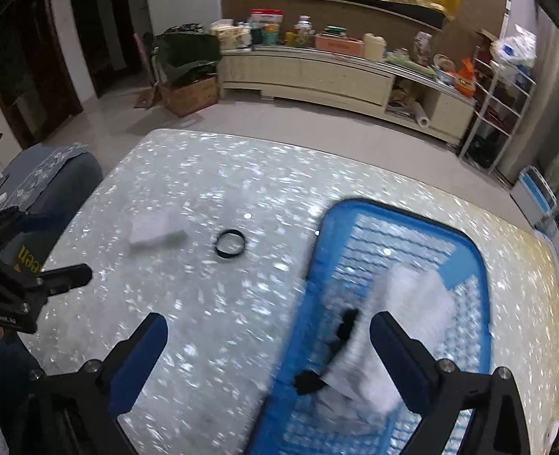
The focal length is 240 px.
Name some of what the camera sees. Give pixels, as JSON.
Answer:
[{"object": "blue basket", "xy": [465, 252]}]

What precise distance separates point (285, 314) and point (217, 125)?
1.329m

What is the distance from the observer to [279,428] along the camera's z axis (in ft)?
0.616

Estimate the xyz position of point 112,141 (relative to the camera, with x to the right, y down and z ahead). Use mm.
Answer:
(-1164, -628, 1331)

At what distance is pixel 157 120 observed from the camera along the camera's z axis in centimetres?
142.7

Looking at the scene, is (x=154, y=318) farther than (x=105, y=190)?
No

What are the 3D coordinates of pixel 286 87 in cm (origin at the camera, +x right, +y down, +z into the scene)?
(5.2, -91.9, 139.3)

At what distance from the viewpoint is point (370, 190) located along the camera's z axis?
400mm

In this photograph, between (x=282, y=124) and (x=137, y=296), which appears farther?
(x=282, y=124)

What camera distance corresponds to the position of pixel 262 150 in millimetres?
457

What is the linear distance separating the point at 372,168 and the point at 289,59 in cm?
120.9

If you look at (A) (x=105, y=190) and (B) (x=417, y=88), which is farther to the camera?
(B) (x=417, y=88)

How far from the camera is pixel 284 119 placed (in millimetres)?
1357

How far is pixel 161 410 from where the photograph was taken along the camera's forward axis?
19.3 cm

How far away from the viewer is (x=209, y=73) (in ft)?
4.488

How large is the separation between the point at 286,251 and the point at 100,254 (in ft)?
0.987

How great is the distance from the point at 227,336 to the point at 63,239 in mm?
378

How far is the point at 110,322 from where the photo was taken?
25.1cm
